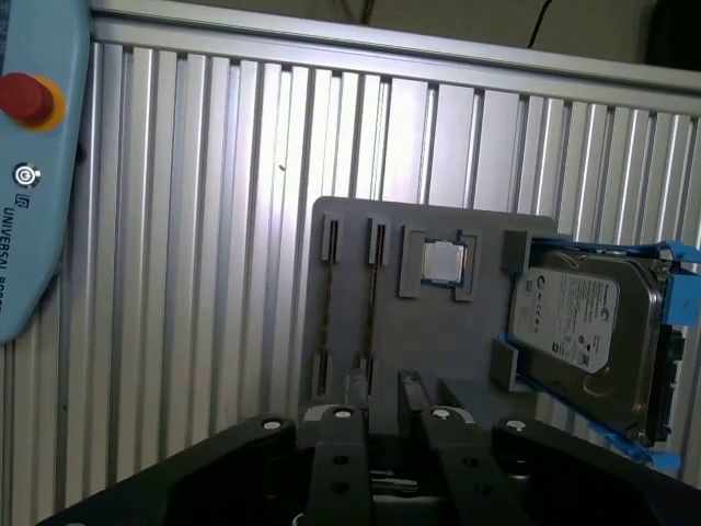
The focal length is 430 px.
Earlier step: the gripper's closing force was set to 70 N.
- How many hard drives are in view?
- There is one hard drive in view.
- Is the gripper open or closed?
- The gripper is open, with a gap between its fingers.
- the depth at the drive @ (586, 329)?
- 27.0 cm.
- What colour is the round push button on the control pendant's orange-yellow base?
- The button is red.
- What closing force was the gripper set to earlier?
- 70 N
